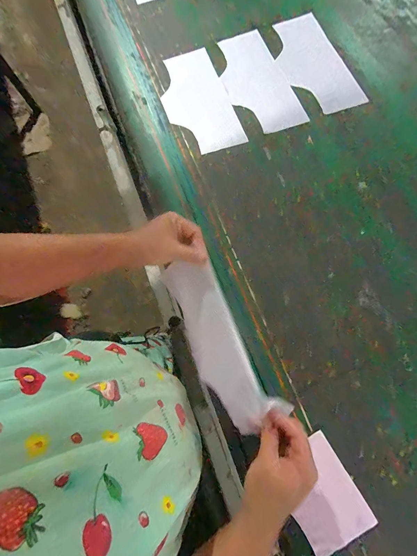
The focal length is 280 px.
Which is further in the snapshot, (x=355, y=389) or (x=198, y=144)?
(x=198, y=144)

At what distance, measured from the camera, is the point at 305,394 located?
499 mm

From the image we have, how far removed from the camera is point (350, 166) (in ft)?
1.975

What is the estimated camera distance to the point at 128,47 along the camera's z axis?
74.3 cm

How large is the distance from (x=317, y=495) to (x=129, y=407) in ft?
1.216

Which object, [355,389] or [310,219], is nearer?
[355,389]

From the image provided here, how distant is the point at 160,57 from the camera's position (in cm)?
73.2

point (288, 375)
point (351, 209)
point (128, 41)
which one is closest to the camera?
point (288, 375)

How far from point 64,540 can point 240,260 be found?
0.464 m

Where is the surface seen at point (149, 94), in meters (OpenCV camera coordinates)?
(-0.145, -0.456, 0.689)

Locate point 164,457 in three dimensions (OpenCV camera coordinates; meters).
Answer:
(-0.052, 0.212, 0.328)

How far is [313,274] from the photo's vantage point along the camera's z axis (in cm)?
54.2

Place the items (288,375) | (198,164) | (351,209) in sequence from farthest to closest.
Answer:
(198,164) → (351,209) → (288,375)

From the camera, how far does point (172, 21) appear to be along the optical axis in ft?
2.523

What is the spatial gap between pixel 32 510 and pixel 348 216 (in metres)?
0.615

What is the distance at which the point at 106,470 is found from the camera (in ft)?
0.874

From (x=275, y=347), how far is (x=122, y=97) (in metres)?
0.691

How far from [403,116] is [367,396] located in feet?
2.022

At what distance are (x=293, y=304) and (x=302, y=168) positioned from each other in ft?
1.006

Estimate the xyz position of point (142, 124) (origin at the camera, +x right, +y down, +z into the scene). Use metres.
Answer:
(-0.157, -0.369, 0.667)

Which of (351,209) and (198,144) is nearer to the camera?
(351,209)

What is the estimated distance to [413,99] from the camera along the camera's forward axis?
645mm

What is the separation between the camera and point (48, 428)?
9.38 inches
